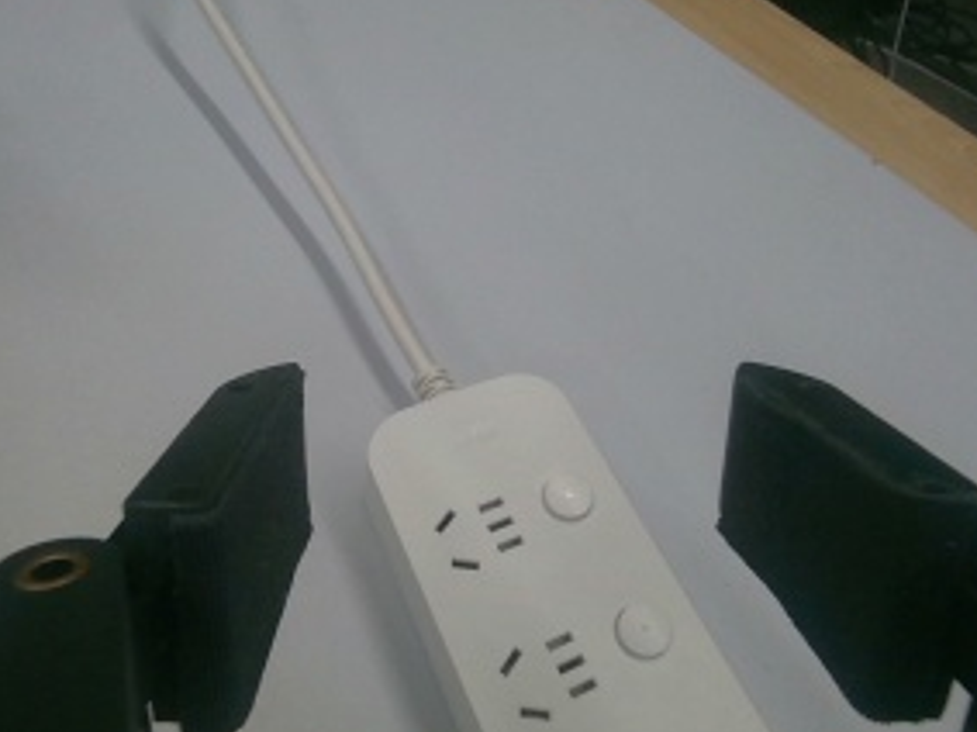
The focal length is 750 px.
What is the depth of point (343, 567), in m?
0.238
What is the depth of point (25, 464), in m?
0.248
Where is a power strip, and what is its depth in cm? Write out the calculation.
Pixel: (595, 695)
Opposite edges: (446, 687), (662, 557)
Size in the image = √((662 − 446)² + (687 − 557)²) = 252 px
True size ≈ 7.0 cm
Distance from the camera = focal length × true size / size in the image = 750 × 7.0 / 252 = 20.8 cm
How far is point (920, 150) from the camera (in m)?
0.392
